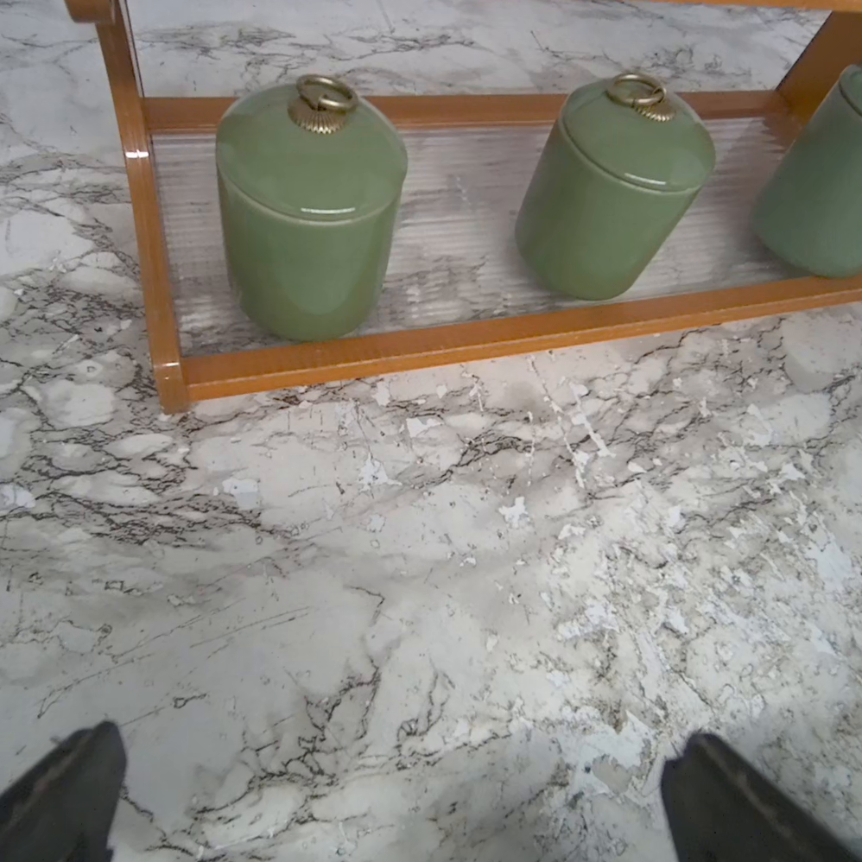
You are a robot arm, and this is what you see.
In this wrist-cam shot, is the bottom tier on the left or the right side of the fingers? Right
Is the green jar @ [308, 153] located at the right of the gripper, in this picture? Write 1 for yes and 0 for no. 0
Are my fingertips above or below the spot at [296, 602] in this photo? Below
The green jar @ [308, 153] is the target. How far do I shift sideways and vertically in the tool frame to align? 29 mm left / 75 mm up
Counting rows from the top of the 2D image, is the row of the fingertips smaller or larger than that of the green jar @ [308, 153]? Larger
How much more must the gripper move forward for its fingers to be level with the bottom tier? 256 mm
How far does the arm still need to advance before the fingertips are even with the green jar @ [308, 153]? 167 mm
